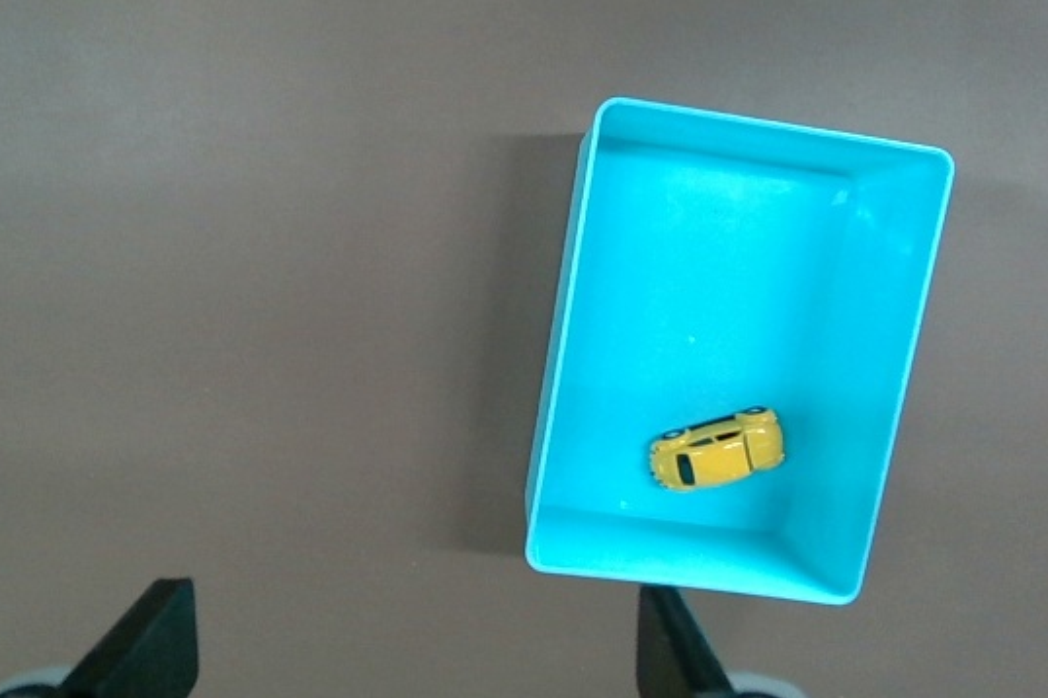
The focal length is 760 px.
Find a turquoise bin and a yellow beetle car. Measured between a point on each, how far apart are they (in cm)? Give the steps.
Turquoise bin: at (748, 256), depth ≈ 59.6 cm
Yellow beetle car: at (717, 451), depth ≈ 57.5 cm
Offset across the image ≈ 15.4 cm
Depth offset = 59.6 - 57.5 = 2.1 cm
Total distance = √(offset across the image² + depth offset²) = √(15.4² + 2.1²) = 15.5 cm
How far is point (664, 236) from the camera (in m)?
0.592
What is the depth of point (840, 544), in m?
0.542
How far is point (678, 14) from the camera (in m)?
0.574
